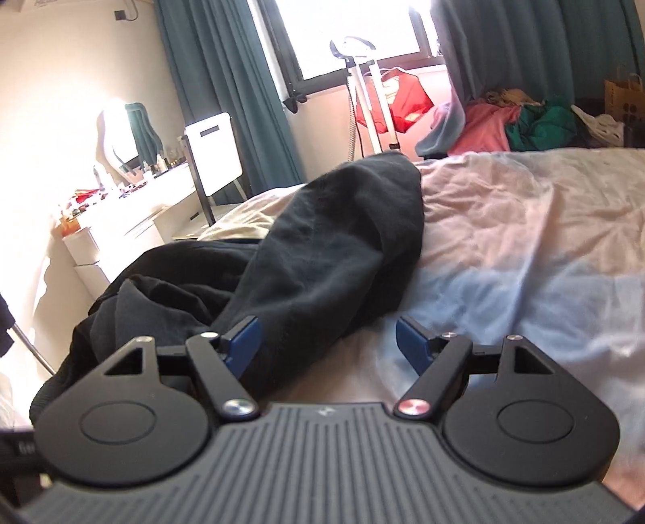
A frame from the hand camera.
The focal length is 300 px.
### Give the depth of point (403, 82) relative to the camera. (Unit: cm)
around 116.9 cm

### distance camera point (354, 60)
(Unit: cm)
around 99.8 cm

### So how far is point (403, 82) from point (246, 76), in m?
around 1.059 m

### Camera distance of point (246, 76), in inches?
around 64.8 in

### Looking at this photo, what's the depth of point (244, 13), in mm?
around 1398 mm

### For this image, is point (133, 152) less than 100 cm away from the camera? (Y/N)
N

